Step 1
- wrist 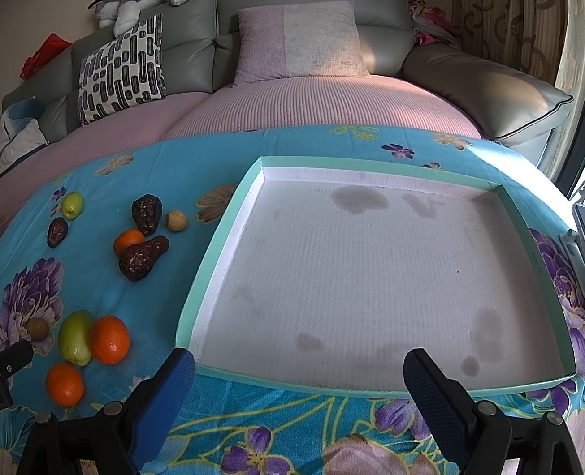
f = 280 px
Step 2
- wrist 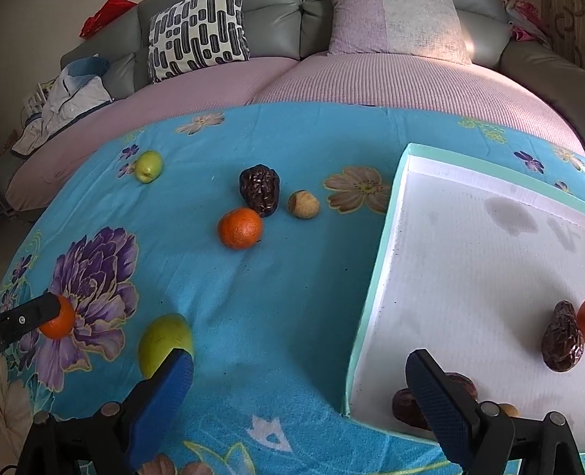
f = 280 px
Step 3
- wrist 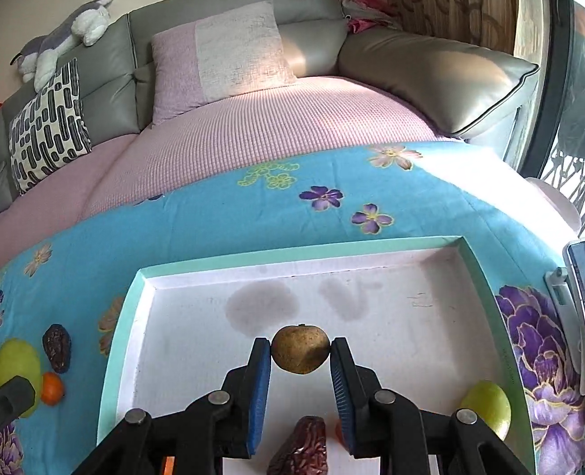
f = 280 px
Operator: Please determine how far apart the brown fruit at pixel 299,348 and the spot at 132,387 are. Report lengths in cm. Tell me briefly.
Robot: Looks like 16.6 cm.
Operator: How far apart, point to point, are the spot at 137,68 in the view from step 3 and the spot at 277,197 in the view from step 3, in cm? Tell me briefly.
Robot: It's about 93.2 cm.
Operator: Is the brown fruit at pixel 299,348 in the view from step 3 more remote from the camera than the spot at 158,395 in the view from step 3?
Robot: No
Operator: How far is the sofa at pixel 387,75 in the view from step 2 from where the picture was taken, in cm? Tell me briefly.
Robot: About 46.3 cm from the camera.
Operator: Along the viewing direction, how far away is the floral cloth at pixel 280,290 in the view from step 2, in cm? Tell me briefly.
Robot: About 18.7 cm from the camera.
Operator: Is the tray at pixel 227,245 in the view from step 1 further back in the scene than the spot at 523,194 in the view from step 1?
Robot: No
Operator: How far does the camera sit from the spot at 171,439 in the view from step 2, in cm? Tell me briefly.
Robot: Somewhere near 12.3 cm.
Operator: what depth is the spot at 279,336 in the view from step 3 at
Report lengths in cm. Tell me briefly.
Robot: Maybe 11.8 cm.
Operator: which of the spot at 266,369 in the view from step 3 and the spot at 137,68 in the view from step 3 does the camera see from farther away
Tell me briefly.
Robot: The spot at 137,68 in the view from step 3.
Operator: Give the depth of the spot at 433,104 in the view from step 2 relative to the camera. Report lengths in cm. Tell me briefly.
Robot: It's roughly 38.3 cm from the lens.
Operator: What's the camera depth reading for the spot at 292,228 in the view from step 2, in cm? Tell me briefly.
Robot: 22.6 cm, roughly.
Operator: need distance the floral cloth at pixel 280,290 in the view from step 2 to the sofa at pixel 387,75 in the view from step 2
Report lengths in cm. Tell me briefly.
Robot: That's roughly 50.2 cm.
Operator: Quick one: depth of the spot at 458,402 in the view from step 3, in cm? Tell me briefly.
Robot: Close to 13.7 cm.
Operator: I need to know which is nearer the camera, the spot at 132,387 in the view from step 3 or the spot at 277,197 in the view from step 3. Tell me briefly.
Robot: The spot at 132,387 in the view from step 3 is in front.
